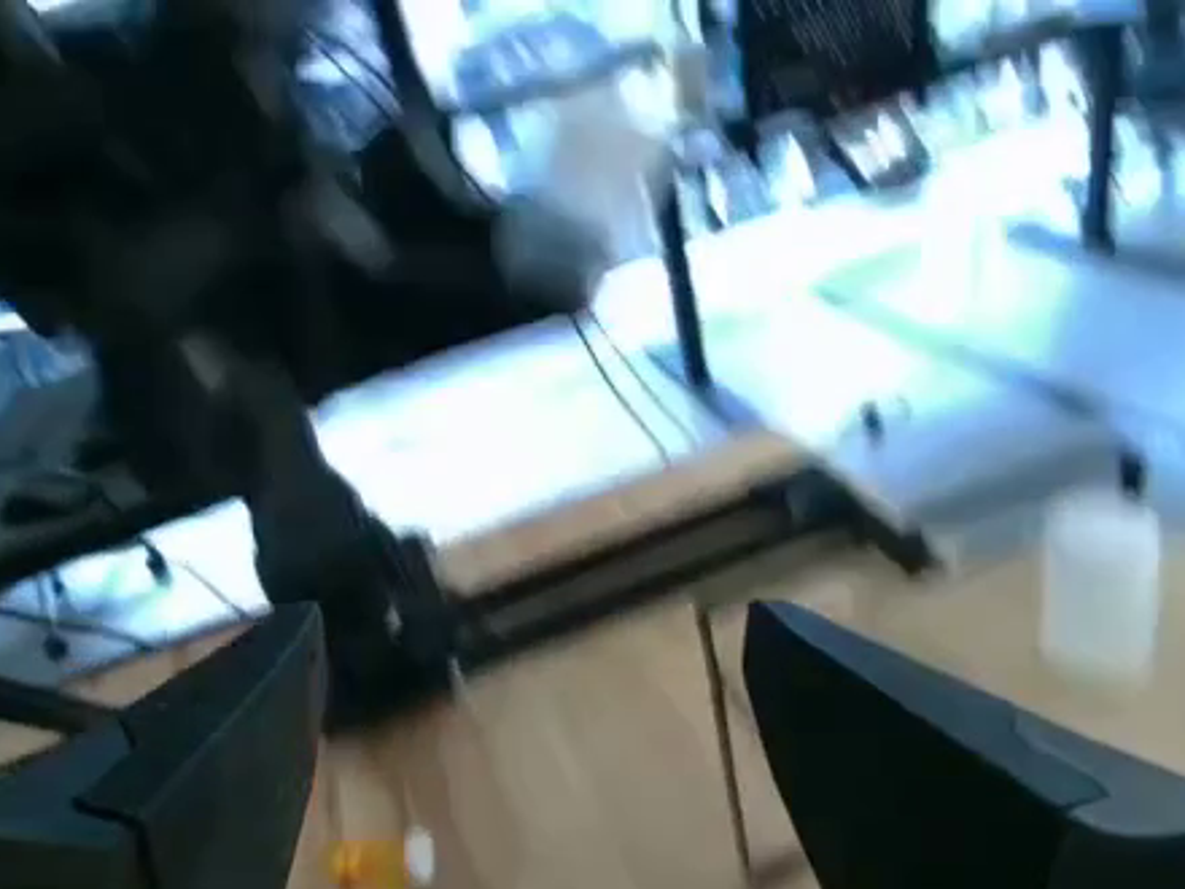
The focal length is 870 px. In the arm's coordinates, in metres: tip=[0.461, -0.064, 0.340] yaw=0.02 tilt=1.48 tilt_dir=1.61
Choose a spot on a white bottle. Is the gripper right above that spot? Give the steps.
White bottle: at (1102, 523)
Where the gripper would land: below the picture
Offset right in the picture ≈ 0.180 m
Offset up in the picture ≈ 0.170 m
Picture right, in the arm's axes = (cos(yaw), sin(yaw)) = (cos(0.02), sin(0.02)) = (1.000, 0.020)
Picture up, in the arm's axes = (-sin(yaw), cos(yaw)) = (-0.020, 1.000)
Move = offset right × picture right + offset up × picture up = 0.180 × (1.000, 0.020) + 0.170 × (-0.020, 1.000) = (0.177, 0.174) m
Target = tip + move = (0.461, -0.064) + (0.177, 0.174) = (0.638, 0.110) m
Distance to move = √(0.177² + 0.174²) = 0.248 m
Lined up (within 0.02 m)? 0.248 ≥ 0.02, so no
